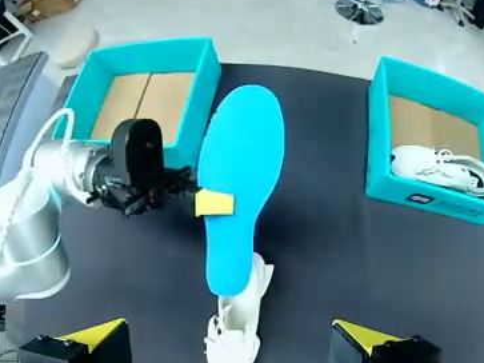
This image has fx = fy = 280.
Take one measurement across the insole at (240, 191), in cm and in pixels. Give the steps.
True size ≈ 8.0 cm
Edge pixels: (197, 180), (268, 198)
Size in pixels = sqrt((268 - 197)^2 + (198 - 180)^2) = 73 px
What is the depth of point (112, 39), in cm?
185.8
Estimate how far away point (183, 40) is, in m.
0.566
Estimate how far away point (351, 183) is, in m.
0.583
